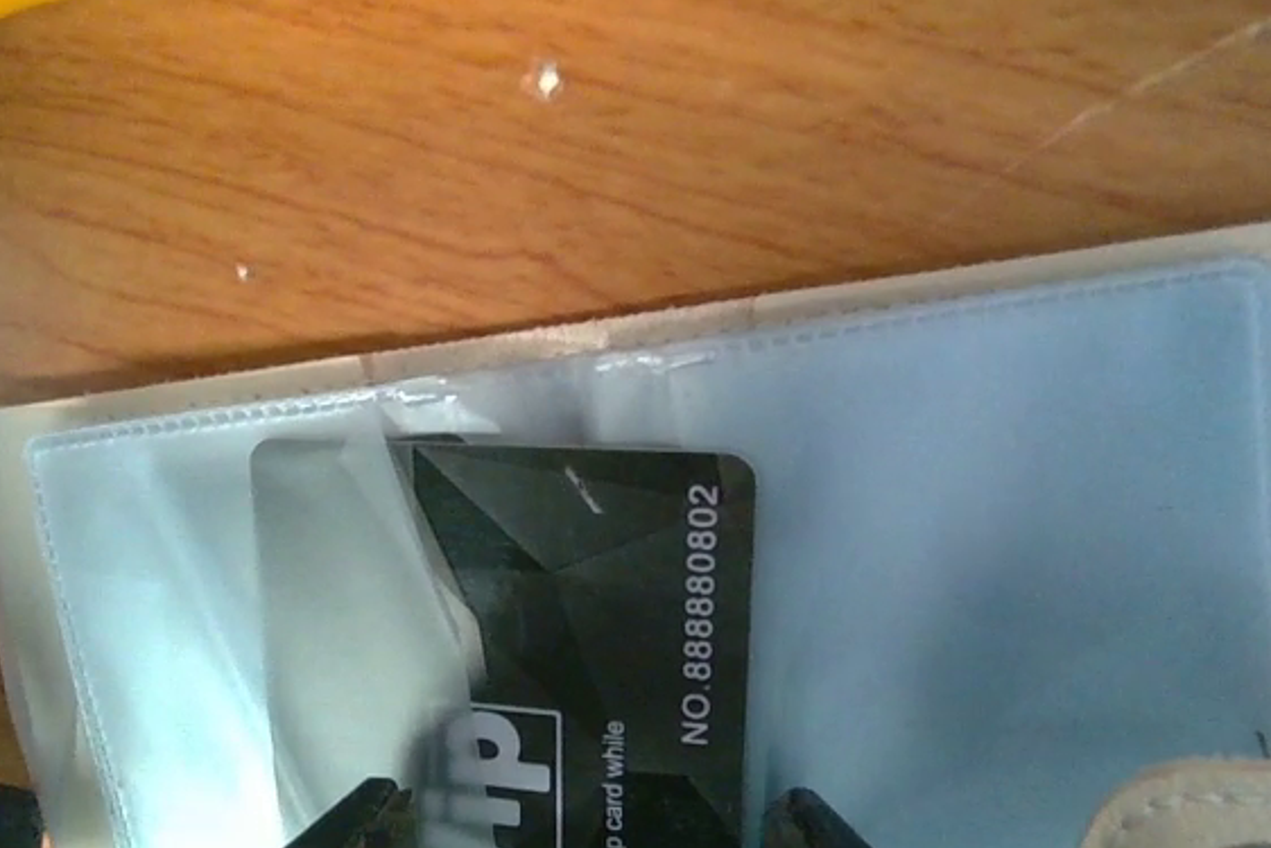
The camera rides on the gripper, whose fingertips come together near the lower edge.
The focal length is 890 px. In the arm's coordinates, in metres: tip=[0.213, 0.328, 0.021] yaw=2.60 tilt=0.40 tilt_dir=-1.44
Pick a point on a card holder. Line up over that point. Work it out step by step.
Card holder: pixel (1027, 598)
Going straight down, the gripper lands at: (596, 821)
Offset right in the image ≈ 0.042 m
Offset up in the image ≈ 0.027 m
Image right, in the arm's axes = (cos(yaw), sin(yaw)) = (cos(2.60), sin(2.60)) = (-0.857, 0.516)
Image up, in the arm's axes = (-sin(yaw), cos(yaw)) = (-0.516, -0.857)
Move = offset right * image right + offset up * image up = 0.042 * (-0.857, 0.516) + 0.027 * (-0.516, -0.857) = (-0.050, -0.001) m
Goal = tip + move = (0.213, 0.328) + (-0.050, -0.001) = (0.163, 0.327) m
Length of the move = sqrt((-0.050)^2 + (-0.001)^2) = 0.050 m
Lined up before the move (within 0.02 m)? 0.050 >= 0.02, so no
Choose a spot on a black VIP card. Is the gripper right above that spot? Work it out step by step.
Black VIP card: pixel (595, 559)
Going straight down, the gripper lands at: (596, 821)
Offset right in the image ≈ 0.001 m
Offset up in the image ≈ 0.030 m
Image right, in the arm's axes = (cos(yaw), sin(yaw)) = (cos(2.60), sin(2.60)) = (-0.857, 0.516)
Image up, in the arm's axes = (-sin(yaw), cos(yaw)) = (-0.516, -0.857)
Move = offset right * image right + offset up * image up = 0.001 * (-0.857, 0.516) + 0.030 * (-0.516, -0.857) = (-0.016, -0.025) m
Goal = tip + move = (0.213, 0.328) + (-0.016, -0.025) = (0.197, 0.303) m
Length of the move = sqrt((-0.016)^2 + (-0.025)^2) = 0.030 m
Lined up (within 0.02 m)? 0.030 >= 0.02, so no
